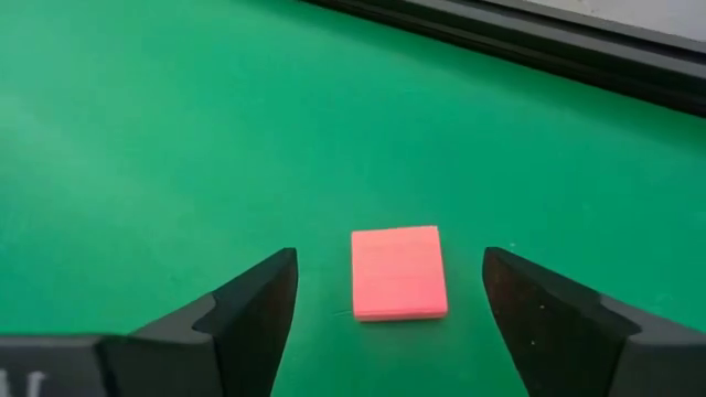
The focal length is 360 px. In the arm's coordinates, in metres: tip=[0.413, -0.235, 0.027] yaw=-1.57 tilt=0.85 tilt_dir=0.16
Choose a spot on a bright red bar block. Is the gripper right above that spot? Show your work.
Bright red bar block: at (398, 263)
Spot straight below the gripper: (393, 278)
Error right in the image ≈ 0.002 m
Error up in the image ≈ 0.006 m
Image right, in the arm's axes = (cos(yaw), sin(yaw)) = (cos(-1.57), sin(-1.57)) = (0.001, -1.000)
Image up, in the arm's axes = (-sin(yaw), cos(yaw)) = (1.000, 0.001)
Move = error right × image right + error up × image up = 0.002 × (0.001, -1.000) + 0.006 × (1.000, 0.001) = (0.006, -0.002) m
Goal = tip + move = (0.413, -0.235) + (0.006, -0.002) = (0.419, -0.237) m
Length of the move = √(0.006² + (-0.002)²) = 0.006 m
Lined up (within 0.02 m)? 0.006 < 0.02, so yes
